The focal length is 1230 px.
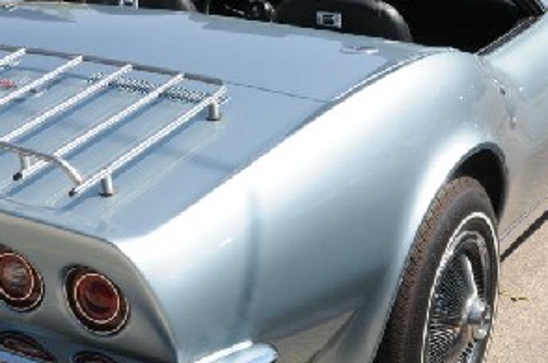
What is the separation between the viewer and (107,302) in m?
2.65

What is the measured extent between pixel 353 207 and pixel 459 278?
65 centimetres

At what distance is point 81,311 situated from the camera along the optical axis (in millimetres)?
2674

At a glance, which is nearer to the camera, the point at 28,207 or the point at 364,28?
the point at 28,207

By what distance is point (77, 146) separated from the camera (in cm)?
287

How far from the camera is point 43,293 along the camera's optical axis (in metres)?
2.70

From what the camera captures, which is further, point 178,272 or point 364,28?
point 364,28

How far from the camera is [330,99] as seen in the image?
311 cm

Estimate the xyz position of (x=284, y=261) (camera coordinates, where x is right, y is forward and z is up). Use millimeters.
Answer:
(23, 2812, -182)

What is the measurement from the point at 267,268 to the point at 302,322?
0.18 meters

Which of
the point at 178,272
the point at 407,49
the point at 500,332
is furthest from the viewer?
the point at 500,332

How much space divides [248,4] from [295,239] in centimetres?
193

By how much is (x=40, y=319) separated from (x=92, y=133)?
462 mm

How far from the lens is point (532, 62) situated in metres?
4.07

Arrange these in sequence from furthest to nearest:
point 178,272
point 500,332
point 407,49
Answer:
point 500,332 → point 407,49 → point 178,272

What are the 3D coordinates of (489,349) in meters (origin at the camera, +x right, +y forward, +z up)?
(0.66, 3.84, -0.51)

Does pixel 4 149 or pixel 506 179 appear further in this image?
pixel 506 179

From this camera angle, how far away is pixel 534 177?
4039 millimetres

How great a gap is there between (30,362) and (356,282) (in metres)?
0.80

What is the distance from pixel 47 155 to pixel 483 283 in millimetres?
1483

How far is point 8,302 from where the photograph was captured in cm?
277

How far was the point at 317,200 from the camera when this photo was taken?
291cm

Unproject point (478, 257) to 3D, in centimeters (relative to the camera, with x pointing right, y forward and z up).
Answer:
(58, 357, -22)
